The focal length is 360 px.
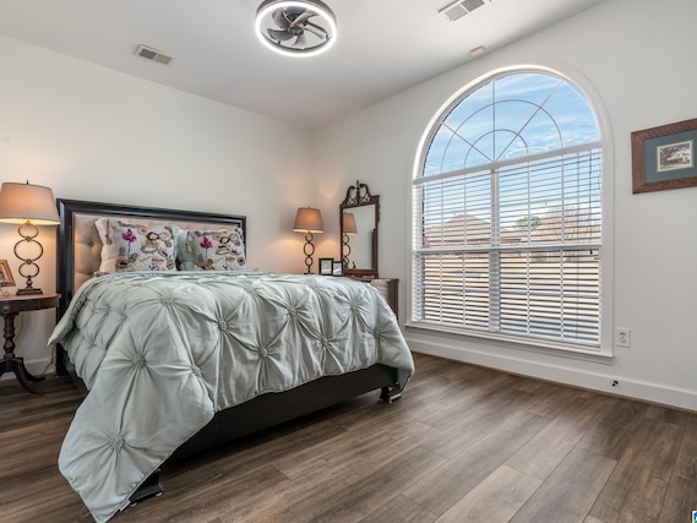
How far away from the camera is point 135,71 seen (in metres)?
3.43

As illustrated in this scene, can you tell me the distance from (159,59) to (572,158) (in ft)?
11.9

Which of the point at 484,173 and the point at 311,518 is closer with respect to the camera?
the point at 311,518

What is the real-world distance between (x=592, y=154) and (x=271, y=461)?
119 inches

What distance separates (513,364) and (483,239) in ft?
3.69

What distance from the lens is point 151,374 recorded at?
139 centimetres

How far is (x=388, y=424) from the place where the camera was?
6.91 feet

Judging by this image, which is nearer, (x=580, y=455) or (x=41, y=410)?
(x=580, y=455)

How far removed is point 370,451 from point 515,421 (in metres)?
0.95

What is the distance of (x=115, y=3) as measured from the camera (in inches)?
98.5

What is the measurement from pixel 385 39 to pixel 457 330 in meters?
2.67

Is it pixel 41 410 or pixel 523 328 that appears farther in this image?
pixel 523 328

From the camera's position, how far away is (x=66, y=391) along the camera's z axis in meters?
2.58

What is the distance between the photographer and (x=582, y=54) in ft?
9.31

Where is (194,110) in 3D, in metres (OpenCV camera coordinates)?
(-1.71, -1.67, 3.95)

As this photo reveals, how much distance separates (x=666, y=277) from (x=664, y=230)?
0.31 meters

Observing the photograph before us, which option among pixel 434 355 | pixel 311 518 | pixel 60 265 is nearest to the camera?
pixel 311 518

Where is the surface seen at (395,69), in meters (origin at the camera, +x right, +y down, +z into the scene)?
(0.45, -1.87, 3.55)

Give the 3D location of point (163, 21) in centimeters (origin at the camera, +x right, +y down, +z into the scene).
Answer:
(-142, -184, 272)

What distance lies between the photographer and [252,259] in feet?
14.7

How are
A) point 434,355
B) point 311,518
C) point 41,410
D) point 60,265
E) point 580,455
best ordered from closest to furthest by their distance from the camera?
point 311,518 → point 580,455 → point 41,410 → point 60,265 → point 434,355

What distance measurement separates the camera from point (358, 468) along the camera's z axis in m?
1.65

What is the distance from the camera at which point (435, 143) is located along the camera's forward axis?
3.87m
